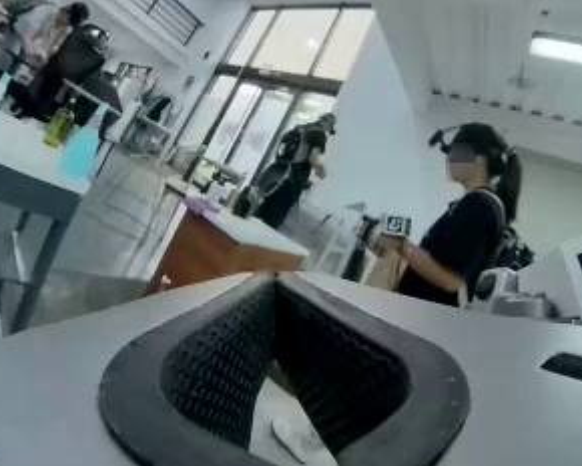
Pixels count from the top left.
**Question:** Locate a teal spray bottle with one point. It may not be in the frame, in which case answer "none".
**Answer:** (83, 153)

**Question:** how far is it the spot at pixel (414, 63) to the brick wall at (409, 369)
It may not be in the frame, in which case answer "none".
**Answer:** none

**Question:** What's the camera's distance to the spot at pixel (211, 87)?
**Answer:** about 5.76 metres

